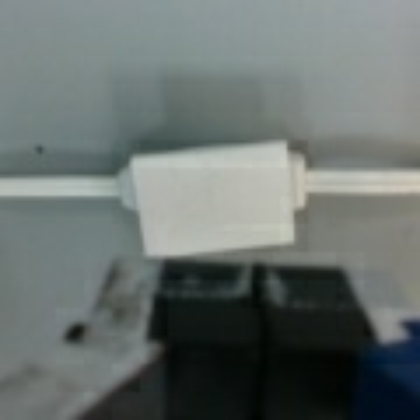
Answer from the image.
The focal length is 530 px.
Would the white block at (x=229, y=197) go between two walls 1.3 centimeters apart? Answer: No
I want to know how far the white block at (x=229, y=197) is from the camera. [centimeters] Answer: About 14.9 centimeters
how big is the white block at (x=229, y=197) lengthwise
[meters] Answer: About 0.043 meters
